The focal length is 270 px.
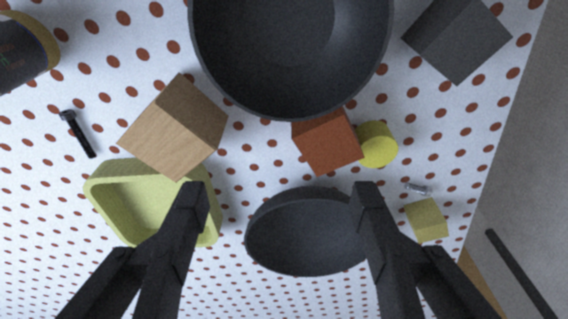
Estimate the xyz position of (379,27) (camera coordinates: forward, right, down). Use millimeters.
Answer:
(172, 62, -85)

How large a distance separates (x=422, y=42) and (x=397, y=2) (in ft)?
0.128

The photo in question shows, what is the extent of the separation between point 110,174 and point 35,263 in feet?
1.013

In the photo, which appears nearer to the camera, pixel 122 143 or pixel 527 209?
pixel 122 143

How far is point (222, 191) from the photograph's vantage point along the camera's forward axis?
12.52 inches

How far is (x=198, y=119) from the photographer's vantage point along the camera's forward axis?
0.693 ft

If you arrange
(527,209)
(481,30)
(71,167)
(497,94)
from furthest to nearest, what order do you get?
(527,209) > (71,167) > (497,94) > (481,30)

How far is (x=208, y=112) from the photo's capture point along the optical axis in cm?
22.8

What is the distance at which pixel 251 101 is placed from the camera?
0.205 m

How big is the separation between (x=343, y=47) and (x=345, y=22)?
0.017m

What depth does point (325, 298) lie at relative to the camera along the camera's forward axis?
0.498 m

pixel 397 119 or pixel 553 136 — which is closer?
pixel 397 119

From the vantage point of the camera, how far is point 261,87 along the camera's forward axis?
0.702 ft

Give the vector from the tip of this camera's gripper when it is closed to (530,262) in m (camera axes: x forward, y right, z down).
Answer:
(0.605, 0.685, 0.269)

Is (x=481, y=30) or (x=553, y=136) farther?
(x=553, y=136)

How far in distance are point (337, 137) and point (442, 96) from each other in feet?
0.364

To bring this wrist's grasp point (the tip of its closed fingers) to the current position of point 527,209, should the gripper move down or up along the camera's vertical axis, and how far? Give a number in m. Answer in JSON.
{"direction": "down", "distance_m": 0.117}

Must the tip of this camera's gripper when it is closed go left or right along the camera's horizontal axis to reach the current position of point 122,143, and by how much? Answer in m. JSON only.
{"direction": "left", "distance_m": 0.122}

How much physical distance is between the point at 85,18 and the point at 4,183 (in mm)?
248

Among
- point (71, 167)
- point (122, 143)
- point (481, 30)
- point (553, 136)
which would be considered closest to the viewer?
point (481, 30)

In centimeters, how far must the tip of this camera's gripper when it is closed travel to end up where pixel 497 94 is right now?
23.4

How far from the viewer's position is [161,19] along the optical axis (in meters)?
0.202

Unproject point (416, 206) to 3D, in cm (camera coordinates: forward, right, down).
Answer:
(32.3, 16.1, 5.8)

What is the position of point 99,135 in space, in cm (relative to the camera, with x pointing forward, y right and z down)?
(26.8, -18.6, -2.5)

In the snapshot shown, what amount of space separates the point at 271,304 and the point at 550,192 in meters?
0.696

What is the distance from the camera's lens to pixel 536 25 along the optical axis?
20.4cm

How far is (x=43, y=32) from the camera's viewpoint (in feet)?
0.665
